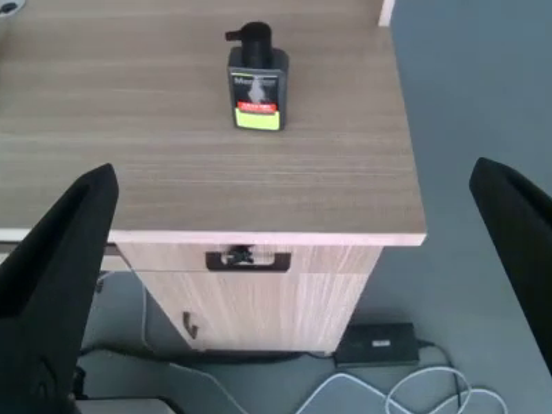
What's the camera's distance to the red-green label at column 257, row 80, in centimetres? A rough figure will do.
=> 47 cm
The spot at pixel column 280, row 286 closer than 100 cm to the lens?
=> yes
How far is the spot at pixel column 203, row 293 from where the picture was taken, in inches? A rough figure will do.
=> 27 in
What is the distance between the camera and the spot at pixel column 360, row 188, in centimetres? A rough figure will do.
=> 50 cm
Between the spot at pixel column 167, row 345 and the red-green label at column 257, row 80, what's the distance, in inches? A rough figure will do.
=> 33 in
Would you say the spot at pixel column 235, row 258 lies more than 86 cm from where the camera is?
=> no
